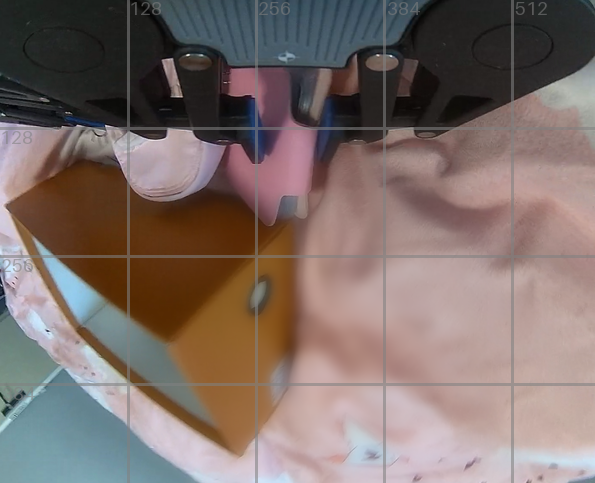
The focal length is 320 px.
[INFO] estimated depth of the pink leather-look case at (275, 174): 0.16 m
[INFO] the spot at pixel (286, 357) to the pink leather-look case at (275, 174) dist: 0.19 m
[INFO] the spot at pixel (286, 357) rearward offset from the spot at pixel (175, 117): 0.19 m
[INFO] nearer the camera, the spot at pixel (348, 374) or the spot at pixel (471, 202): the spot at pixel (471, 202)
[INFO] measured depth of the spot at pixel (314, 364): 0.26 m
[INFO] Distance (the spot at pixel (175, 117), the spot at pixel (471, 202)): 0.11 m
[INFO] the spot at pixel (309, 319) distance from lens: 0.26 m
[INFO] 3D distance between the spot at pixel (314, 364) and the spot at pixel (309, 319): 0.04 m
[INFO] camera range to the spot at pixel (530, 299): 0.10 m
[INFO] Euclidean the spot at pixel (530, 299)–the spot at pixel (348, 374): 0.15 m
